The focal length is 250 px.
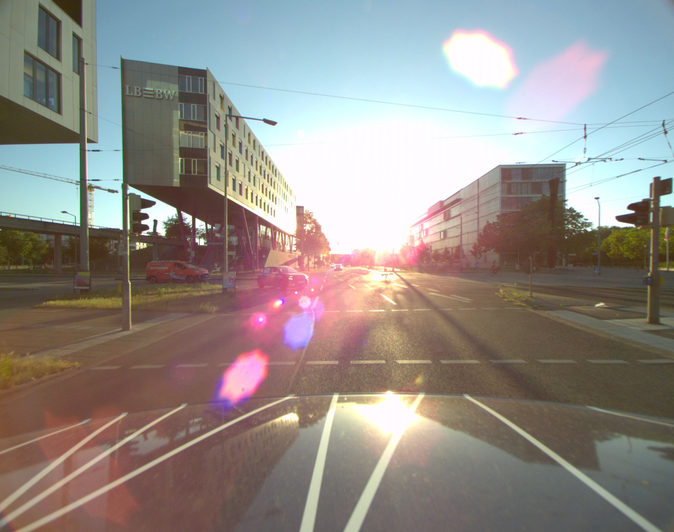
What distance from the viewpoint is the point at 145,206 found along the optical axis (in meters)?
5.94

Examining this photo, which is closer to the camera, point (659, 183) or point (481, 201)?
point (659, 183)

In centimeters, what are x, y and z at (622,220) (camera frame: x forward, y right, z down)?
(603, 675, -108)

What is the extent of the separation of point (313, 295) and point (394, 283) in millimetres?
7700

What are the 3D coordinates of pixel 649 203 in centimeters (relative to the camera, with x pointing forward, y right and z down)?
(553, 676, -136)

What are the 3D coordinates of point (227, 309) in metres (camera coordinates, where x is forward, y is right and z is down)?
(9.36, -4.07, 1.62)

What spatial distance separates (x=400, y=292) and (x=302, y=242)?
41390mm

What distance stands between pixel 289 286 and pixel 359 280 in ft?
29.0

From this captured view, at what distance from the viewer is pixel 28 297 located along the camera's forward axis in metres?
12.6

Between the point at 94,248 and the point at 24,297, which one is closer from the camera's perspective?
the point at 24,297

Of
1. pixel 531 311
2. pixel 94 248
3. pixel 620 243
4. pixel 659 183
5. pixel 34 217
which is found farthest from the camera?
pixel 620 243

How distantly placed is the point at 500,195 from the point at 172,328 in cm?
7584

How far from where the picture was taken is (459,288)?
14.2 metres

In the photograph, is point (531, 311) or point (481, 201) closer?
point (531, 311)

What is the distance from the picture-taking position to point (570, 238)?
52.2 m

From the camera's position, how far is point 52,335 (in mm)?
5876

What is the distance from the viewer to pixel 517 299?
9248mm

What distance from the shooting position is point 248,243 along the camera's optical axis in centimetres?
4982

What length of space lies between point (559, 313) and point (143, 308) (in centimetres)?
1346

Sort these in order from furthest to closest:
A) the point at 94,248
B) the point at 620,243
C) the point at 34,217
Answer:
the point at 620,243 > the point at 94,248 > the point at 34,217

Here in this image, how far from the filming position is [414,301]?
393 inches

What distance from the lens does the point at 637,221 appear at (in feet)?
18.4

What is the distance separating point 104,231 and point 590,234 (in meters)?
91.8
